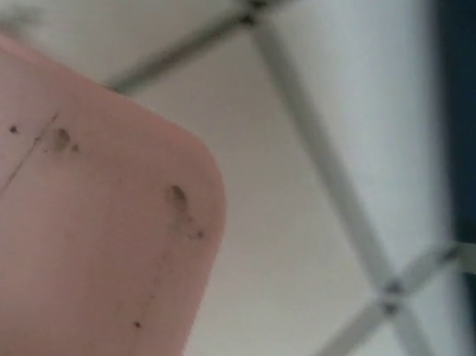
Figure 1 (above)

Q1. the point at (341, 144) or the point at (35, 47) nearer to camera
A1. The point at (35, 47).

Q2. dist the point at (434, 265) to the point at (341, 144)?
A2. Around 54 mm.

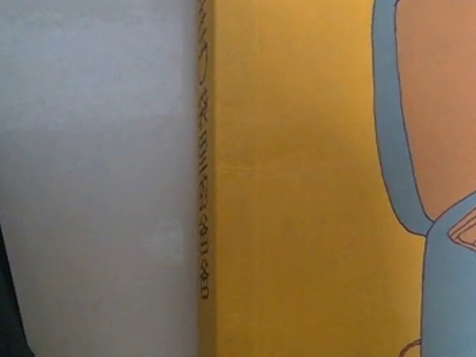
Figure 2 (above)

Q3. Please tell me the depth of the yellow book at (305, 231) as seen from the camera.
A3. The depth is 94 mm.

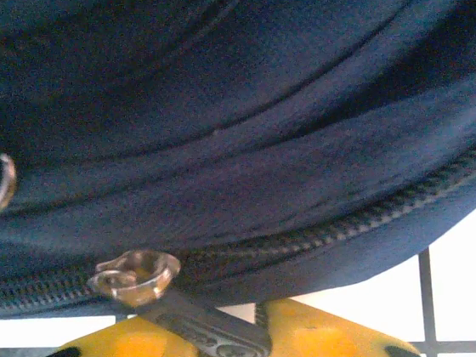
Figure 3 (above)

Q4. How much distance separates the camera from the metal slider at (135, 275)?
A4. Maybe 64 mm.

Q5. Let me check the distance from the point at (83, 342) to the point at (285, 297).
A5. About 47 mm, straight-line.

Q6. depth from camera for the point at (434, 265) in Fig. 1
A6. 190 mm, roughly.

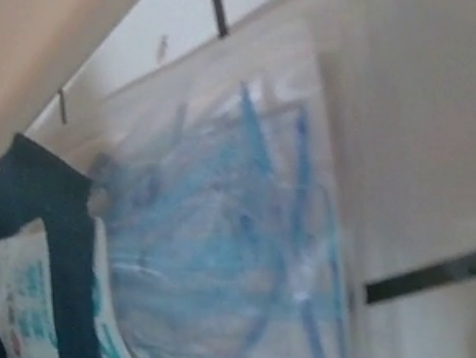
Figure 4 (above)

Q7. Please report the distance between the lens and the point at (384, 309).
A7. 113 mm from the camera.

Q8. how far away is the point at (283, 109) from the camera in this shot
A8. It's roughly 137 mm from the lens.

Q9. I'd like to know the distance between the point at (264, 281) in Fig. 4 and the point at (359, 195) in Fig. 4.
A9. 35 mm

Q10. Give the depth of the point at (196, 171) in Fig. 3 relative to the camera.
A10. It's 66 mm away.

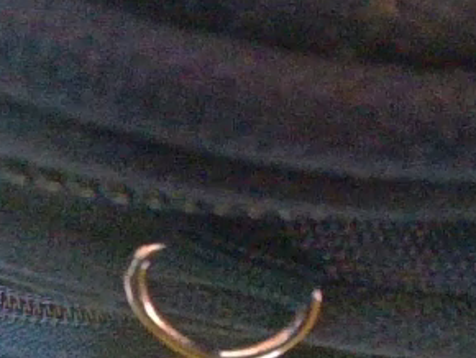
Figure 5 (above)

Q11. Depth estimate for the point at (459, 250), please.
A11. The point at (459, 250) sits about 60 mm away.

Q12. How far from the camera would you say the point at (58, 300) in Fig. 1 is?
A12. Its depth is about 116 mm.

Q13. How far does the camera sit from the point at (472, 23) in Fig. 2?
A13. Around 102 mm.

